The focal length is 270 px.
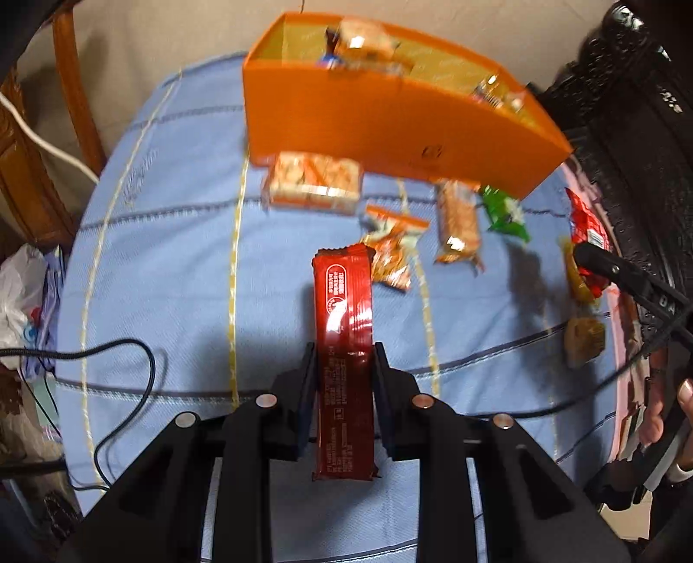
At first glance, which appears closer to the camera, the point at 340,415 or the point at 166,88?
the point at 340,415

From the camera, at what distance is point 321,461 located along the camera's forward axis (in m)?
0.10

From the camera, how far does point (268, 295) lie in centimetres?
20.5

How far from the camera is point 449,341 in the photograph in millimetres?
220

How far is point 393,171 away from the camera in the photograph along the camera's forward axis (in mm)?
252

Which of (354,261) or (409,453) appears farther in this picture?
(354,261)

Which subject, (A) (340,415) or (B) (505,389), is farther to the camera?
(B) (505,389)

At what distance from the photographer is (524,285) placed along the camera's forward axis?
25.7 cm

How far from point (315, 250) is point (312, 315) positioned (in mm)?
55

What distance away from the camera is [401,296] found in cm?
22.5

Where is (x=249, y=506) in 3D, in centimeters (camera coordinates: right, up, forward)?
(-2.0, -4.7, 4.0)

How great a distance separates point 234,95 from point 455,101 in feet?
0.93

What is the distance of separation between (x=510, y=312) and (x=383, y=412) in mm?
229

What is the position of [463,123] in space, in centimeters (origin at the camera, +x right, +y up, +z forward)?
(10.4, 14.1, 18.4)

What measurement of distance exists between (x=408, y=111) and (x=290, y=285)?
0.565 feet

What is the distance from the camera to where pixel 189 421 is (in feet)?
0.21

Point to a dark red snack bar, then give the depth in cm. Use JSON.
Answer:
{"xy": [344, 329], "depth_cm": 11.6}

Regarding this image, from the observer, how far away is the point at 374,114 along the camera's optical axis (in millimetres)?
183
